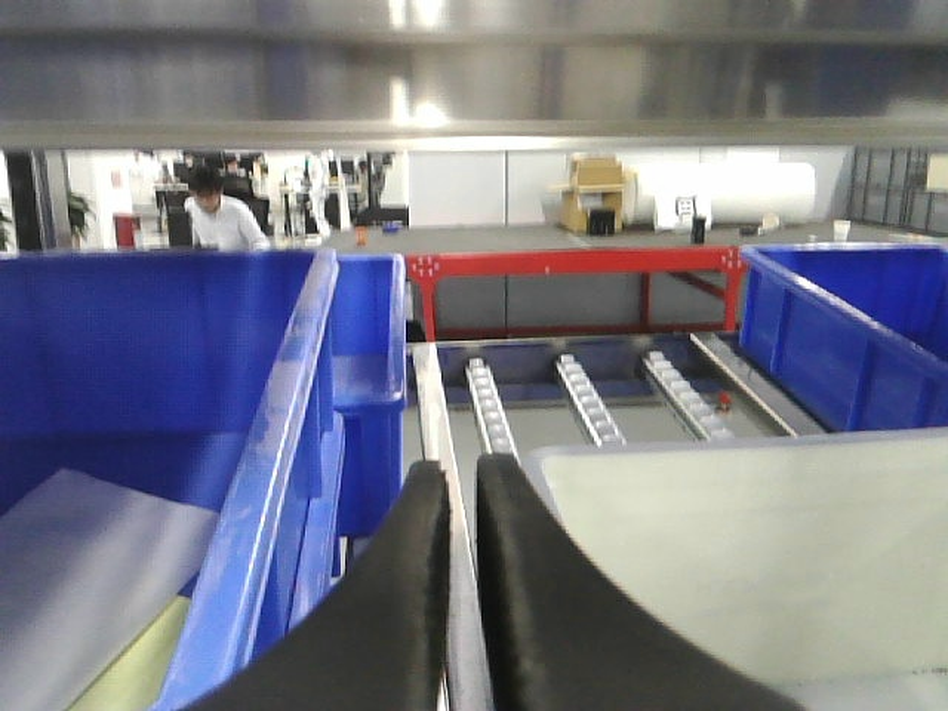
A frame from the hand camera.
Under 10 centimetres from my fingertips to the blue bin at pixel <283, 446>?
no

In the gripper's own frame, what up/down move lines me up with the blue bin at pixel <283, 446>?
down 8.9 centimetres

